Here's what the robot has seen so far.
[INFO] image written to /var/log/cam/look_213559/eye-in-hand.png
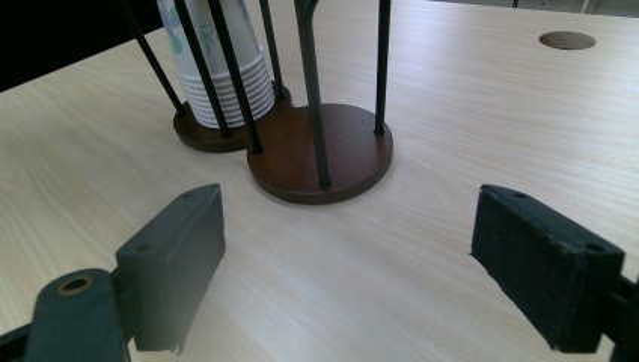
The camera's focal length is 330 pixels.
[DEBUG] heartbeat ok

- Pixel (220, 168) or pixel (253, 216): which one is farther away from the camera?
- pixel (220, 168)
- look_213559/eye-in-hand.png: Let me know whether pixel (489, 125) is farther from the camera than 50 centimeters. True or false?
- false
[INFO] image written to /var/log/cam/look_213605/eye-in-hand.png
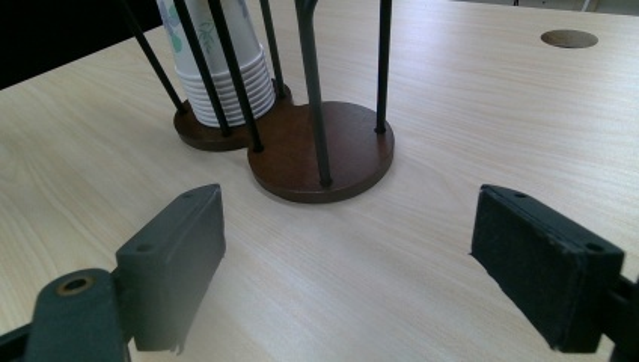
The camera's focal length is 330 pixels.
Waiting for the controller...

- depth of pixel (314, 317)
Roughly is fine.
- 16 centimeters
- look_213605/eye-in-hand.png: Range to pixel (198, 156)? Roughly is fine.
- 27 centimeters
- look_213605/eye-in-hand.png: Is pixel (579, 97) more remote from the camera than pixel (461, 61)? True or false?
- false
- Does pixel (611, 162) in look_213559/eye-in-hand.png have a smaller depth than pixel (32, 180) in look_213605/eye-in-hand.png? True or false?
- true
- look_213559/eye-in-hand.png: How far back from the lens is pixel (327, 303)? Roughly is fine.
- 16 centimeters
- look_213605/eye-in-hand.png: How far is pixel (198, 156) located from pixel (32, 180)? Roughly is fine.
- 14 centimeters
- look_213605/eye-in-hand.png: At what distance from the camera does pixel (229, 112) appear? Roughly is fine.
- 26 centimeters
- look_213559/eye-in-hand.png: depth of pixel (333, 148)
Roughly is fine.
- 23 centimeters
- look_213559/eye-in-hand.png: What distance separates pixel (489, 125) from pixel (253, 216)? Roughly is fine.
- 19 centimeters
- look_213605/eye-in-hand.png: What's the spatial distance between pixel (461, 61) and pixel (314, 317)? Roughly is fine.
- 29 centimeters
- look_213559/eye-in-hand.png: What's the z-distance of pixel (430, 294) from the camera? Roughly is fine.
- 16 centimeters
